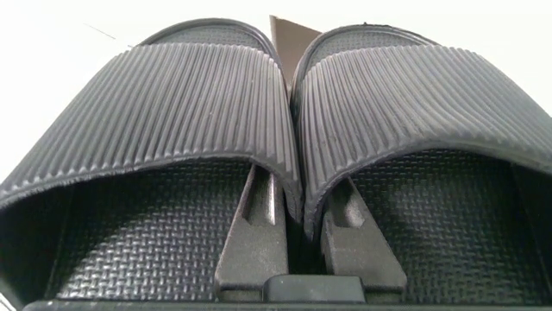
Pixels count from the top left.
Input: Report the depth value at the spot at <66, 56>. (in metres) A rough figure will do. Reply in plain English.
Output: The camera sees the spot at <66, 56> at a depth of 1.55m.
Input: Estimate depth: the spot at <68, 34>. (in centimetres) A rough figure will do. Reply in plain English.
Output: The camera is separated from the spot at <68, 34> by 158cm.
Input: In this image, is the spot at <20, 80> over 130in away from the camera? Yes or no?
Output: no
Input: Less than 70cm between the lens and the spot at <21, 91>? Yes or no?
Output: no
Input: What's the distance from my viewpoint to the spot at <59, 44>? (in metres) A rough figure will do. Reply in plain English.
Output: The range from the camera to the spot at <59, 44> is 1.59m.
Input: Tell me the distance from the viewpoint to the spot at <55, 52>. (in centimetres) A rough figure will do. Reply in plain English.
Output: The depth of the spot at <55, 52> is 157cm.
